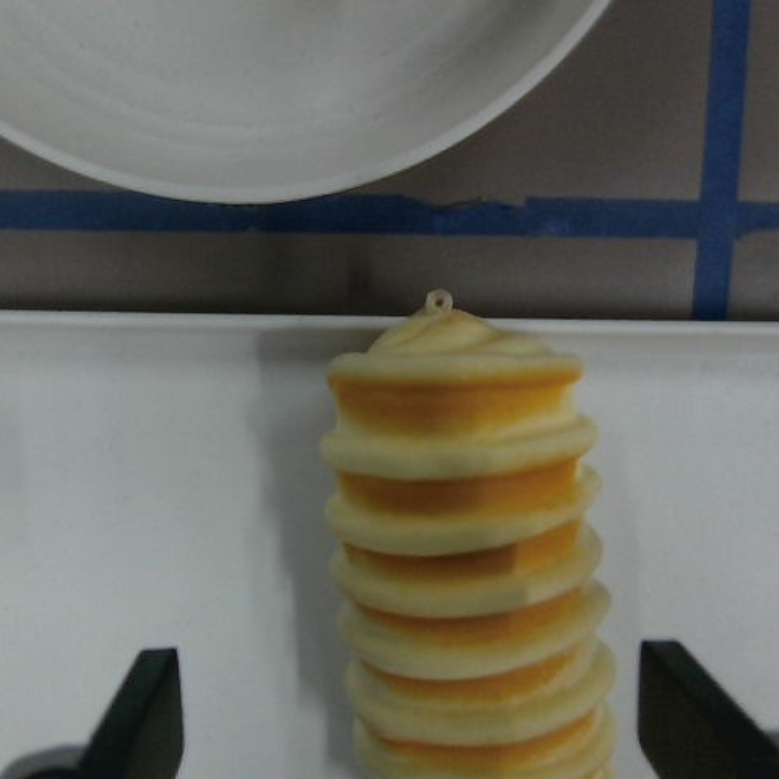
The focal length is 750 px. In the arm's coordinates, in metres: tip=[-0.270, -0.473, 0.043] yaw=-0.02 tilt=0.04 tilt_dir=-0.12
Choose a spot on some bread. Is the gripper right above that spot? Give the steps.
Bread: pixel (464, 552)
Going straight down, the gripper lands at: (402, 650)
Gap right in the picture ≈ 0.014 m
Gap up in the picture ≈ 0.023 m
Picture right, in the arm's axes = (cos(yaw), sin(yaw)) = (cos(-0.02), sin(-0.02)) = (1.000, -0.020)
Picture up, in the arm's axes = (-sin(yaw), cos(yaw)) = (0.020, 1.000)
Move = gap right × picture right + gap up × picture up = 0.014 × (1.000, -0.020) + 0.023 × (0.020, 1.000) = (0.014, 0.023) m
New position = tip + move = (-0.270, -0.473) + (0.014, 0.023) = (-0.256, -0.450) m
Length of the move = √(0.014² + 0.023²) = 0.027 m
Lined up (within 0.02 m)? 0.027 ≥ 0.02, so no
